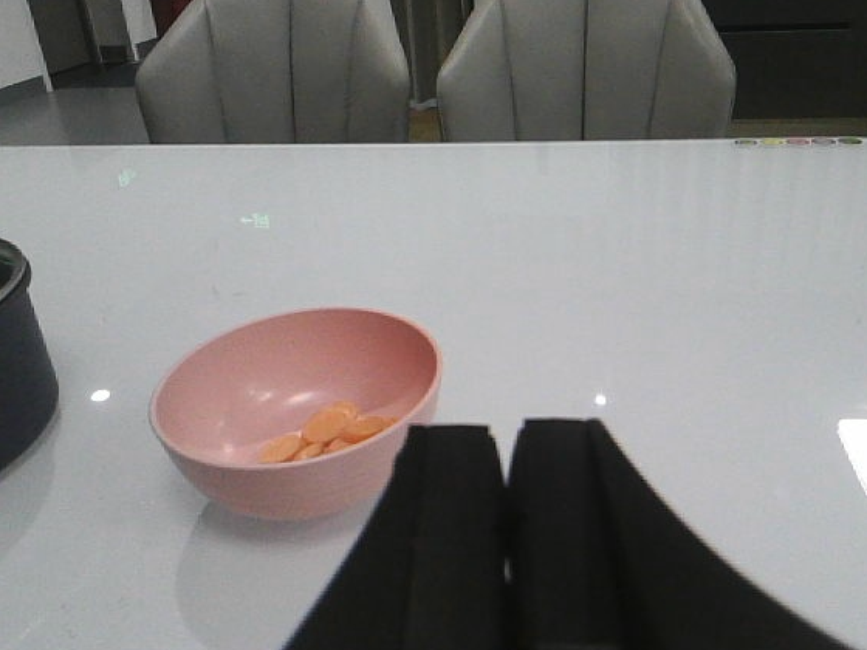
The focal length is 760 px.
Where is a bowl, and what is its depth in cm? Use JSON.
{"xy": [246, 389], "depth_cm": 40.8}
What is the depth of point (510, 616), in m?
0.08
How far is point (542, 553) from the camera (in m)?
0.08
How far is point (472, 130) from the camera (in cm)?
120.7
